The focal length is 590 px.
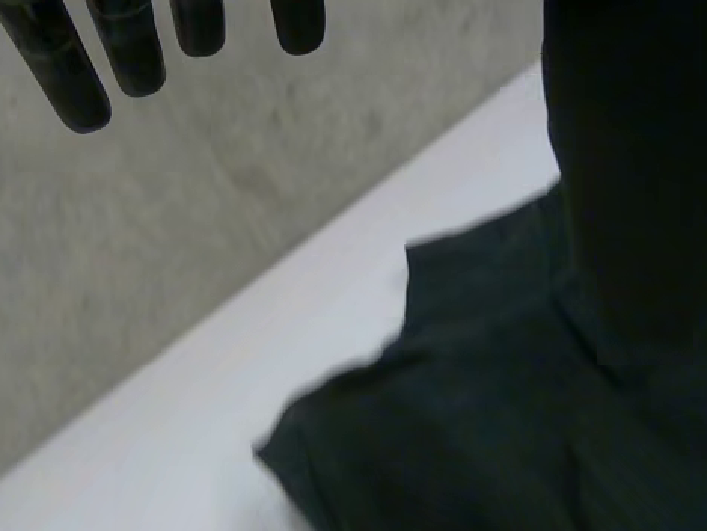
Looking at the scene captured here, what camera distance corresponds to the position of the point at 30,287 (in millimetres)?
610

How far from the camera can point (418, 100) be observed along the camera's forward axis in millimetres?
802

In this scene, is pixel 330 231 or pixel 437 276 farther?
pixel 330 231

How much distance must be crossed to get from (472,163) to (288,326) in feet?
0.98

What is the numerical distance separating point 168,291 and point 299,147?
0.24m

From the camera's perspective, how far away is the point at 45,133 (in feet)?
1.95

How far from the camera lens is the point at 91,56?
1.980 feet

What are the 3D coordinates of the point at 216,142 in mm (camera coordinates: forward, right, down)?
(681, -161, -144)

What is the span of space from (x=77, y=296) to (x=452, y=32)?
59.3 centimetres

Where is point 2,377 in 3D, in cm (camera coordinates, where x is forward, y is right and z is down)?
(61.0, -37.8, 12.1)

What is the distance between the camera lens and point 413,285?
51.6 cm

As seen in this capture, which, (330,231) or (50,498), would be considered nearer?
(50,498)

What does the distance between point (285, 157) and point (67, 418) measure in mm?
396

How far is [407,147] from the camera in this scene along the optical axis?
80.5 centimetres

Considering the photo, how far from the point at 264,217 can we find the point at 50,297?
0.26 meters

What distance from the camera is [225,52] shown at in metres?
0.67

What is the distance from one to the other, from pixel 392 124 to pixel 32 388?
54.3 cm

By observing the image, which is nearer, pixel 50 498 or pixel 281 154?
pixel 50 498

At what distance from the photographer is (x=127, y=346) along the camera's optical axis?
0.67 metres

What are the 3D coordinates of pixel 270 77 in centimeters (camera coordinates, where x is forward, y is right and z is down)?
(70.0, -10.0, -22.6)

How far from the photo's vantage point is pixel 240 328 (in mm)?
644
